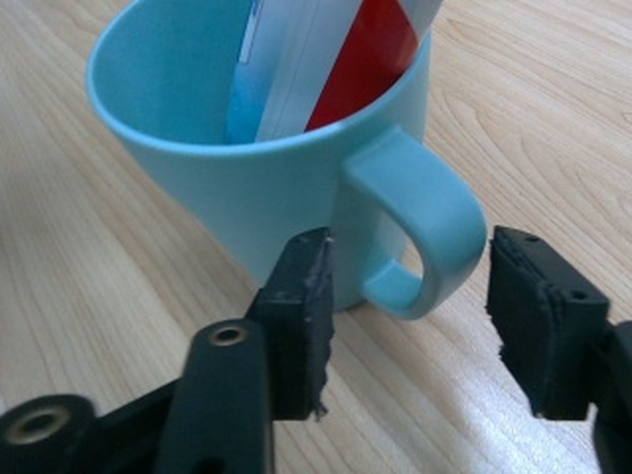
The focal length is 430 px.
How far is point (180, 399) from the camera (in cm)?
5.4
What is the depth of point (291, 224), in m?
0.090
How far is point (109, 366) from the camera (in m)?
0.169
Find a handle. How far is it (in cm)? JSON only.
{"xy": [401, 182], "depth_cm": 7.7}
